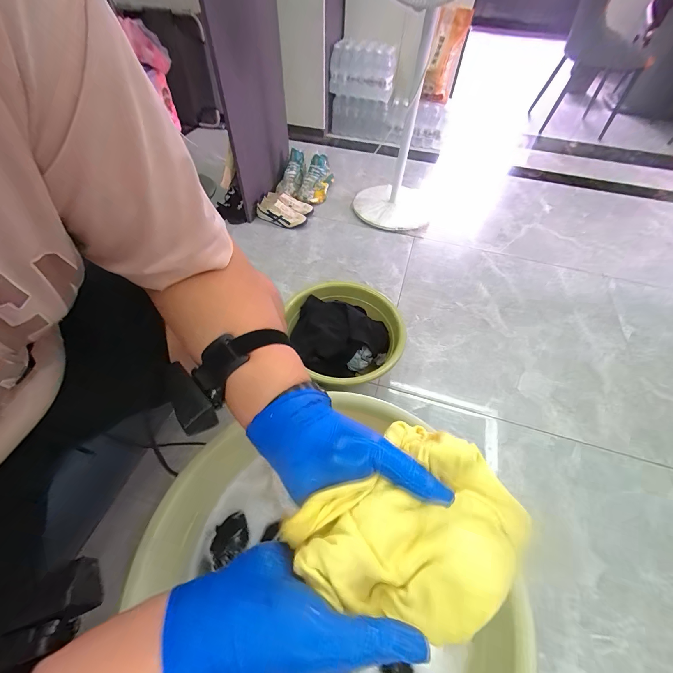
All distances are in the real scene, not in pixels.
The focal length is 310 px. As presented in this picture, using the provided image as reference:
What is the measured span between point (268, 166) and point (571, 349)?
145.9cm

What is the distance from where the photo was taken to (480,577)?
0.697 feet

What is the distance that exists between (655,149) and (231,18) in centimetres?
243.3

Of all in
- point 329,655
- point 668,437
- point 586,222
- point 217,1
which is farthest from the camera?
point 586,222

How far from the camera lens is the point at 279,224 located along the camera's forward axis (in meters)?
1.41

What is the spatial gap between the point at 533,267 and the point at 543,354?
1.474 feet

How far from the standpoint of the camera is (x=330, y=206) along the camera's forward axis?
5.080 feet

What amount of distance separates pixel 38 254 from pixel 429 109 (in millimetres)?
1960

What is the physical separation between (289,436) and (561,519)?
2.833 feet

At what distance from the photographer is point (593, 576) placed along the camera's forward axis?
695 mm

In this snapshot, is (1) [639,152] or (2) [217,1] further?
(1) [639,152]

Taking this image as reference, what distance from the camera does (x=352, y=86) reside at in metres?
1.62

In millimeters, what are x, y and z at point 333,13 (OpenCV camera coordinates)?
(-17, -1814, 1722)

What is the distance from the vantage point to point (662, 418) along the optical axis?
0.92 meters

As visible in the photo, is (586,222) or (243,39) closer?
(243,39)

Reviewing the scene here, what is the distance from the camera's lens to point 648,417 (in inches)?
35.98

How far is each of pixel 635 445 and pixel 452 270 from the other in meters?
0.81

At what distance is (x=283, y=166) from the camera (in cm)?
151.6

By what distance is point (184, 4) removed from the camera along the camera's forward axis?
4.059ft

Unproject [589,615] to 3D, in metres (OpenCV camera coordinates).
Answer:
(0.542, 0.597, 0.656)

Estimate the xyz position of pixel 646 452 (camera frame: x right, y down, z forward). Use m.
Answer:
(0.870, 0.326, 0.861)

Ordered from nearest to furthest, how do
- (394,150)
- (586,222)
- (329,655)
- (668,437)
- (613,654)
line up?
1. (329,655)
2. (613,654)
3. (668,437)
4. (586,222)
5. (394,150)

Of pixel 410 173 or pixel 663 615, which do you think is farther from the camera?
pixel 410 173
